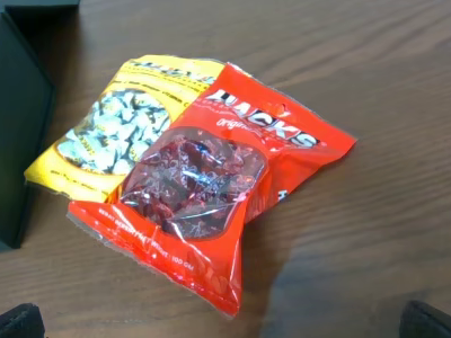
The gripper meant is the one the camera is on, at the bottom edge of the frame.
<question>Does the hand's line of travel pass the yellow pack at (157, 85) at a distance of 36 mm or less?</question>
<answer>nope</answer>
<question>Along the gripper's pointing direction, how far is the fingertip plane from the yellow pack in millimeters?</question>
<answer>~224 mm</answer>
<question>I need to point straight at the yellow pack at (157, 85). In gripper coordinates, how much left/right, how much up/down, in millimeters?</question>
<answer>47 mm to the left / 32 mm up</answer>
